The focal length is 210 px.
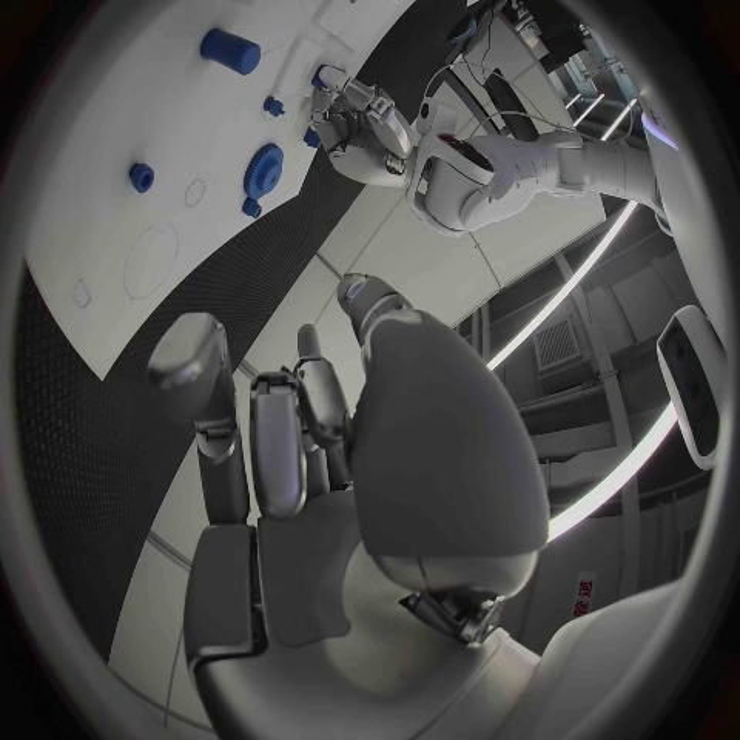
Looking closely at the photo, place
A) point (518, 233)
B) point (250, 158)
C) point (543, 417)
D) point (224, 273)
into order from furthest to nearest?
point (543, 417) > point (518, 233) > point (224, 273) > point (250, 158)

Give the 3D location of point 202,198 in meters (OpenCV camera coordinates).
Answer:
(-0.153, -0.131, 0.139)

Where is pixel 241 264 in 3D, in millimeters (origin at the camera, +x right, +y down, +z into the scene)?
(-228, -158, 335)

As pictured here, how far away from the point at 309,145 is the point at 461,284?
1.57m

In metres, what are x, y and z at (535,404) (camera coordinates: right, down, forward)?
(2.021, 0.330, 1.943)

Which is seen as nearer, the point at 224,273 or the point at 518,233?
the point at 224,273

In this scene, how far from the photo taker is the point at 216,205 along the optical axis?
0.545ft

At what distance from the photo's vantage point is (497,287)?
1422mm

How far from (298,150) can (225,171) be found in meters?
0.15

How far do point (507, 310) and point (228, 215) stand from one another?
3.91 meters

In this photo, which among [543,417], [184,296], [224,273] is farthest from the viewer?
[543,417]

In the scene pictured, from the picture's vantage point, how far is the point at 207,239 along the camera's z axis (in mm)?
186

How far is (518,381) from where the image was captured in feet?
7.85

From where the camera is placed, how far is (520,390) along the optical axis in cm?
233.3

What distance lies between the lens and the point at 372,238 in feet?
4.68

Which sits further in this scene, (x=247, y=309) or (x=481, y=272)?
(x=481, y=272)

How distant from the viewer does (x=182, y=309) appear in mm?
218

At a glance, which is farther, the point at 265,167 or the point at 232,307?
the point at 232,307

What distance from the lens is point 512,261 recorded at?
4.377 ft

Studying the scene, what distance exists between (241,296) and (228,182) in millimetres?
305

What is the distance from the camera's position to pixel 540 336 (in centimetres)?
203.2

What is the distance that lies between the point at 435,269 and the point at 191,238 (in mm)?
1624

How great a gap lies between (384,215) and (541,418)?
2574mm
